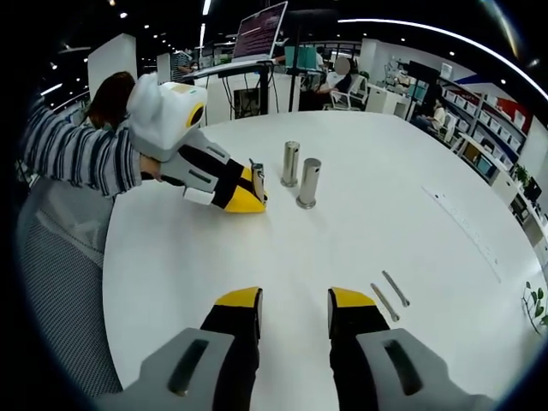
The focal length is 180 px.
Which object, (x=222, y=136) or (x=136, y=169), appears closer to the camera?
(x=136, y=169)

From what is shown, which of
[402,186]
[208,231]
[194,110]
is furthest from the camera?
[402,186]

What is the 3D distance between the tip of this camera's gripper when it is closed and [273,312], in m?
0.04

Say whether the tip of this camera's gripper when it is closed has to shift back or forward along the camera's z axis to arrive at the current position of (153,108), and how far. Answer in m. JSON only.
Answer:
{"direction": "back", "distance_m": 0.023}

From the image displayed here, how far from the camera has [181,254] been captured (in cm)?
17.7

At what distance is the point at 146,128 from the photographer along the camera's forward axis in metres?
0.11

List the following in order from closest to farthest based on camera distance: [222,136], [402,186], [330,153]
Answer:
[402,186]
[330,153]
[222,136]

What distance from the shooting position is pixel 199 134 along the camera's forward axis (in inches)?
7.59

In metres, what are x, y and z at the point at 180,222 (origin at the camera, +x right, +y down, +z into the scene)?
(-0.136, 0.017, 0.208)

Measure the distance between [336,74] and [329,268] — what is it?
2615mm

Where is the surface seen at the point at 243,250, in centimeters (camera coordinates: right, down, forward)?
(-4.4, 4.4, 18.9)

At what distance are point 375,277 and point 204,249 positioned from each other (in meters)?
0.19

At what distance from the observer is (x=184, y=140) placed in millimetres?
164

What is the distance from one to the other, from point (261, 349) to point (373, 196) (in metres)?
0.26

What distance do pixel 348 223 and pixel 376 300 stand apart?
0.344ft

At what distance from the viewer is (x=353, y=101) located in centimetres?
272.5

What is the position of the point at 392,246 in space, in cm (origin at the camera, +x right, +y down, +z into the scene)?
(13.7, 4.7, 19.9)

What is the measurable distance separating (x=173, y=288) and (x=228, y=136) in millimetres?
346

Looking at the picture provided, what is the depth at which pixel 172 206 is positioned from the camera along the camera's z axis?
225 mm

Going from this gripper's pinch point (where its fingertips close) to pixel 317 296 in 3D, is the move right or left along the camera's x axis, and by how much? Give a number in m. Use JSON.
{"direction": "right", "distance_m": 0.027}

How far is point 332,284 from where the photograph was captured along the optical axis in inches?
6.52

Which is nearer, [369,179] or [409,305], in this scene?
[409,305]

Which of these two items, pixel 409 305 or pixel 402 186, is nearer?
pixel 409 305

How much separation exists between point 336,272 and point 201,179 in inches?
6.67

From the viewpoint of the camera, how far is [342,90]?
1.96 meters

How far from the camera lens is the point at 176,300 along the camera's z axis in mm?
140

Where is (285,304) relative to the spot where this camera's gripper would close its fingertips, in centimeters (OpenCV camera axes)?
(-0.3, 2.5, 2.5)
